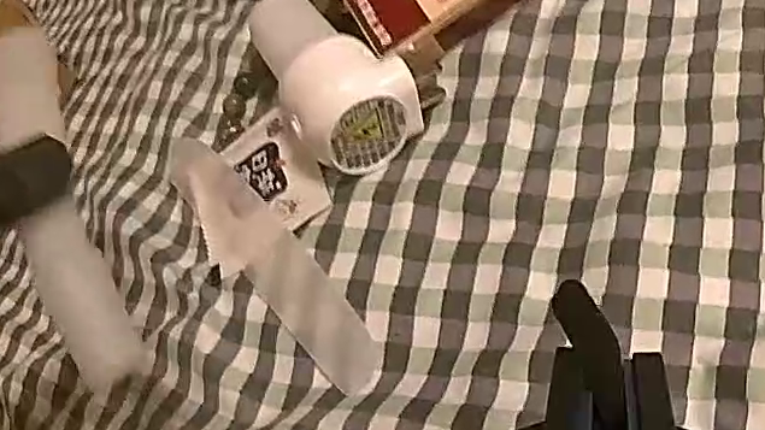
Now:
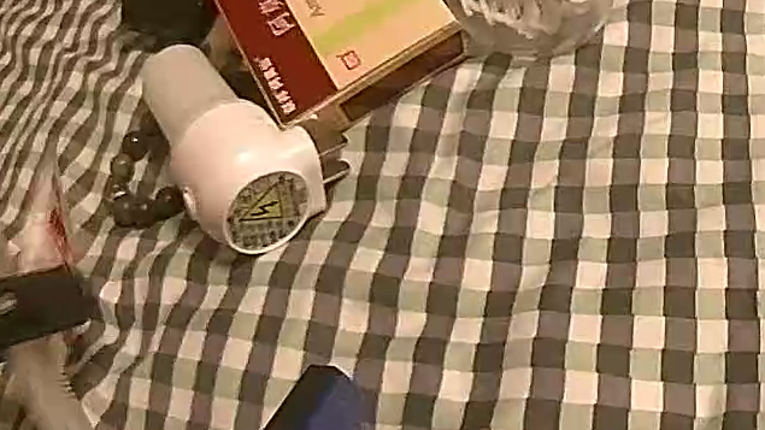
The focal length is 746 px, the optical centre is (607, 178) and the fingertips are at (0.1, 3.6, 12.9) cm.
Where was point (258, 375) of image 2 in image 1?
[362, 282]
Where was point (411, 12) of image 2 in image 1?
out of view
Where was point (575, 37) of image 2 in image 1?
out of view
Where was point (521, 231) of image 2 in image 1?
[602, 144]
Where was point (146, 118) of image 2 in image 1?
[255, 60]
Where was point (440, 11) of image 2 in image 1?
out of view
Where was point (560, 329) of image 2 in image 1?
[636, 230]
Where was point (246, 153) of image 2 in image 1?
[346, 82]
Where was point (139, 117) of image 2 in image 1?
[248, 60]
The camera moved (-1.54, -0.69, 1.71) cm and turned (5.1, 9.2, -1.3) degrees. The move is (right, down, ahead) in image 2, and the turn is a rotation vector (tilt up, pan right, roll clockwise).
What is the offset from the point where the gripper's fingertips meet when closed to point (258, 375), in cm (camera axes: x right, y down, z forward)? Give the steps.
Match in image 1: (362, 282)
Lens distortion: too large to triangulate
Depth by eye: about 20.7 cm
Right of the camera: about -10.8 cm
Down from the camera: about 6.1 cm
From the fingertips = (right, down, depth) - fingertips = (-10.8, 6.1, 20.7) - (0.1, 3.6, 12.9) = (-10.9, 2.5, 7.8) cm
Between the fingers? no
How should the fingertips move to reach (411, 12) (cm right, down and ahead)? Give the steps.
Match in image 1: out of view, so can't triangulate
Depth by eye: about 25.3 cm
Right of the camera: about -6.9 cm
Down from the camera: about -5.9 cm
From the fingertips = (right, down, depth) - fingertips = (-6.9, -5.9, 25.3) - (0.1, 3.6, 12.9) = (-7.0, -9.5, 12.4) cm
Between the fingers? no
